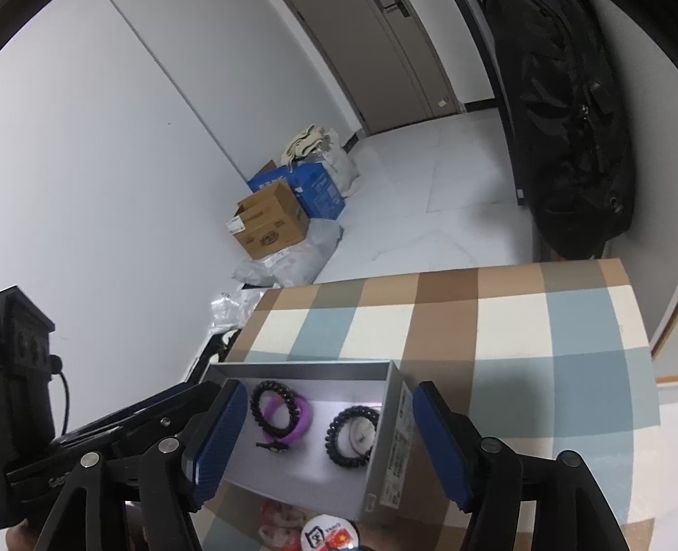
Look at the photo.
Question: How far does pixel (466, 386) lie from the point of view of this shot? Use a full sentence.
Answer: Measured from the camera, pixel (466, 386) is 19.1 cm away.

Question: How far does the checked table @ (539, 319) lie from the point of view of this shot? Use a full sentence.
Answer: Measured from the camera, the checked table @ (539, 319) is 19.6 cm away.

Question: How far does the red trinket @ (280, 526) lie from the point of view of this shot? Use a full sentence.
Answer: Measured from the camera, the red trinket @ (280, 526) is 15.3 cm away.

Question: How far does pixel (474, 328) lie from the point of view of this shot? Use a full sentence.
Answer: Measured from the camera, pixel (474, 328) is 22.5 cm away.

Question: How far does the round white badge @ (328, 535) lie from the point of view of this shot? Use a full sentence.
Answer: Measured from the camera, the round white badge @ (328, 535) is 14.0 cm away.

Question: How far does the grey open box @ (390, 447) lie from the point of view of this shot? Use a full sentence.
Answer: Measured from the camera, the grey open box @ (390, 447) is 14.6 cm away.

